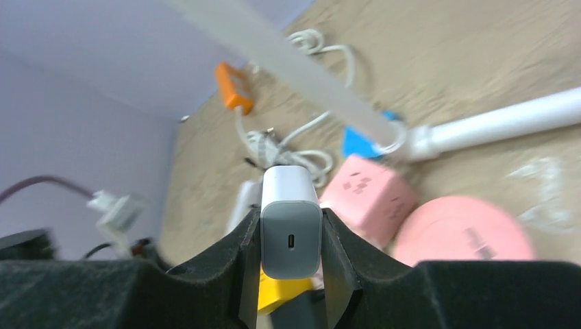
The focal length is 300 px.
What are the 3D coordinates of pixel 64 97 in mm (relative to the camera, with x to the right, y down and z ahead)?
(-576, -176, 729)

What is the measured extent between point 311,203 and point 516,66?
0.258 metres

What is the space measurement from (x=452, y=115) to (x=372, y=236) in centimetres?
14.4

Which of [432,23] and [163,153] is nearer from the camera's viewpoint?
[432,23]

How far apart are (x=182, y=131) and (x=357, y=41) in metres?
0.596

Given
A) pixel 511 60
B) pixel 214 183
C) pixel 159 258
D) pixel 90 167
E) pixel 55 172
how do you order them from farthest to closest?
pixel 90 167 > pixel 55 172 > pixel 214 183 > pixel 159 258 > pixel 511 60

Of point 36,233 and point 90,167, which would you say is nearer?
point 36,233

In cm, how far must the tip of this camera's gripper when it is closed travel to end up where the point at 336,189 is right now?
14.3

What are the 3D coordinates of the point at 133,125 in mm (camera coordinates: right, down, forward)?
(-454, -120, 827)

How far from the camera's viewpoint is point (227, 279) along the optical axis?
7.2cm

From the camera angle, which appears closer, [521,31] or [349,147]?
[521,31]

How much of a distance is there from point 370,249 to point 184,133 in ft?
2.687

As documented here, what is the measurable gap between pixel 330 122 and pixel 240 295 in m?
0.350

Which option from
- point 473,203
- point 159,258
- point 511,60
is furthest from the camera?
point 159,258

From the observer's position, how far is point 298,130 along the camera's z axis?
0.450 m

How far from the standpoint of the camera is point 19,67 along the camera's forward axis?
0.687 meters

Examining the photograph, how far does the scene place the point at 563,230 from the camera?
209mm

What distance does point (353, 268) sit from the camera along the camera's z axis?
0.262 ft

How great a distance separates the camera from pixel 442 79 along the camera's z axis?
31.2cm

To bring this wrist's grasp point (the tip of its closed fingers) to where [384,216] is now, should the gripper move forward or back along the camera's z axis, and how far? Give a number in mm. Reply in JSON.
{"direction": "forward", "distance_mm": 120}

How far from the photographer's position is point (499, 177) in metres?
0.247

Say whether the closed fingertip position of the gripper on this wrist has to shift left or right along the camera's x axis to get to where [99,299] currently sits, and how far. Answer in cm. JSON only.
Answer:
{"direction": "left", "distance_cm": 1.9}

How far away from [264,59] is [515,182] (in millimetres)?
219

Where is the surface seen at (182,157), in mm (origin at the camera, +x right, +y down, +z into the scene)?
(-301, -30, 788)

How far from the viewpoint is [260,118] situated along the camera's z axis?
55.2cm

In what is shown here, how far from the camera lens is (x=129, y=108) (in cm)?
83.6

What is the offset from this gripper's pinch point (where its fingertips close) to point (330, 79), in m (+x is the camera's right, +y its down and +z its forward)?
(0.027, -0.090, 0.067)
